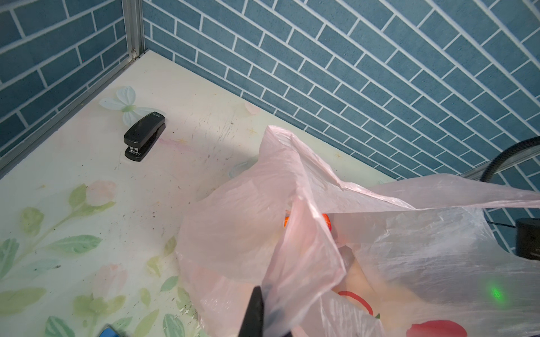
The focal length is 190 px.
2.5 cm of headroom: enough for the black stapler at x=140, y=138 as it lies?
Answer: no
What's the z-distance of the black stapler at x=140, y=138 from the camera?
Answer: 34.1 cm
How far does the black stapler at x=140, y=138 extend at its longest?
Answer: 10.4 cm
